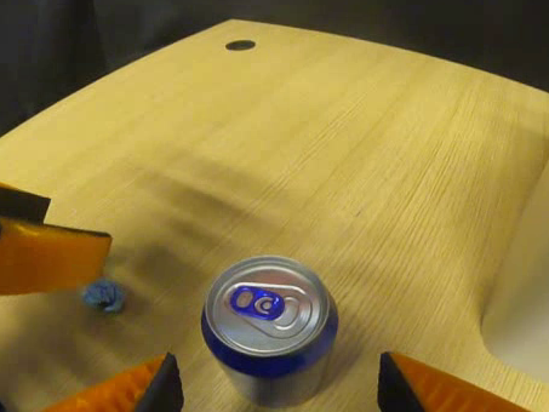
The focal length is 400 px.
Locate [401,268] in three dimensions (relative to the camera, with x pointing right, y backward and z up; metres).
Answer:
(0.095, -0.275, -0.053)

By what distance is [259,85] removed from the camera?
470mm

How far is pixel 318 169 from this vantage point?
1.181 ft

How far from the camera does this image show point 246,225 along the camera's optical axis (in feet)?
1.045

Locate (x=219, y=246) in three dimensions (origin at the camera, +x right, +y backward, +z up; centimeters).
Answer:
(-4.3, -30.3, -3.7)

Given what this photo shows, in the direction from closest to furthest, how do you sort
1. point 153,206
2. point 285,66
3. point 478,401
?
point 478,401, point 153,206, point 285,66

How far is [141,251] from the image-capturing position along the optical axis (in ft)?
0.996

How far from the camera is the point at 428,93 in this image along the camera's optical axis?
0.419 metres

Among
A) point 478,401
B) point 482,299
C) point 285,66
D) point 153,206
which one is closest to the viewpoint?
point 478,401

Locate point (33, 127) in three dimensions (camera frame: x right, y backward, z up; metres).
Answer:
(-0.343, -0.465, 0.124)

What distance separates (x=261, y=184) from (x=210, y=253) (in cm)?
9.2

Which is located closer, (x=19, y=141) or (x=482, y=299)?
(x=482, y=299)

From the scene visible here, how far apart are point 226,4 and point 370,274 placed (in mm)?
499

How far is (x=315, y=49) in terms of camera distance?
52.7cm

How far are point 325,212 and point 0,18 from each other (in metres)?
0.701

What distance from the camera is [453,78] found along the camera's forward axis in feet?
1.438

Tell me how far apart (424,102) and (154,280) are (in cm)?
35.5

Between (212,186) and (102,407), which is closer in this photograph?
(102,407)

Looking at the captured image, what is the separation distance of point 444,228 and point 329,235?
9.5 cm

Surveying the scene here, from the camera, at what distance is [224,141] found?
0.399 meters

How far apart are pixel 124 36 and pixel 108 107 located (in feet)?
0.740

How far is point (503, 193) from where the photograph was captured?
303mm

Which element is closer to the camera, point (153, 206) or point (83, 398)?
point (83, 398)
